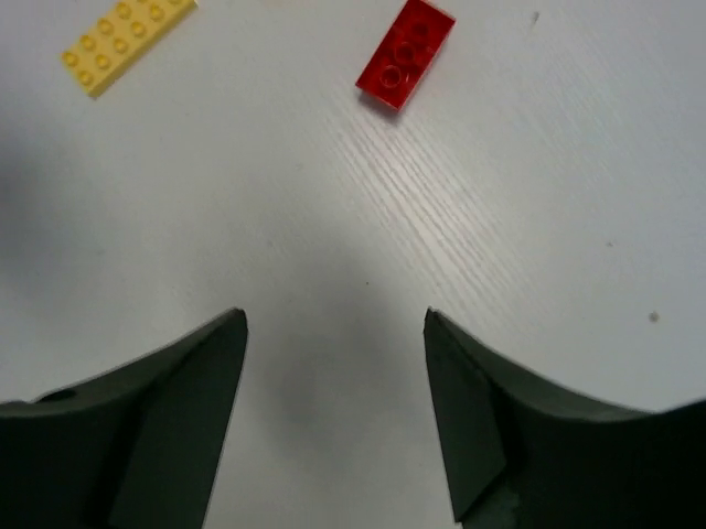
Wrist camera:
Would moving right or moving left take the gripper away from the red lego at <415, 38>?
left
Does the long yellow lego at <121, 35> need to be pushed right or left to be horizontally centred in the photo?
right
